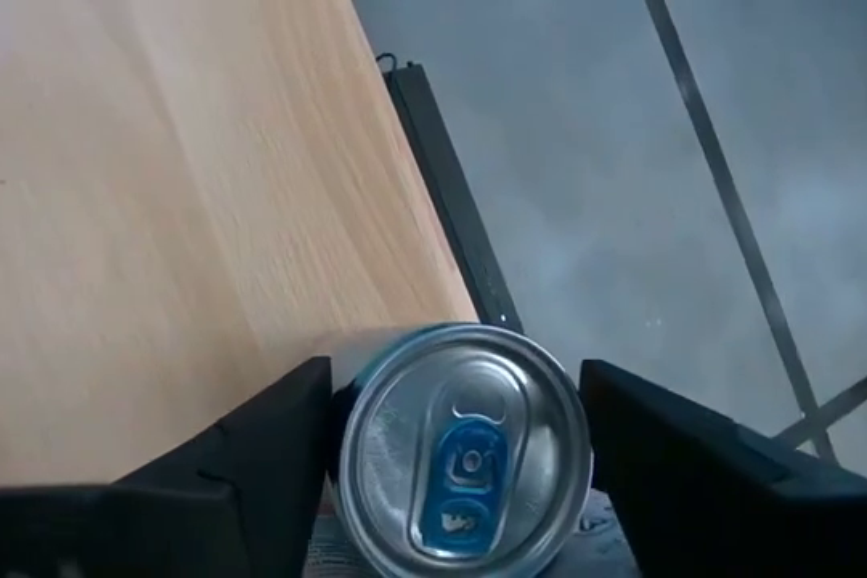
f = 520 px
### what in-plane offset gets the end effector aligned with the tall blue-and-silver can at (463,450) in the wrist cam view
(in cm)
0.3 to the left; 0.6 down

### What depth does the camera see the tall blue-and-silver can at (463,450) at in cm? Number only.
9.7

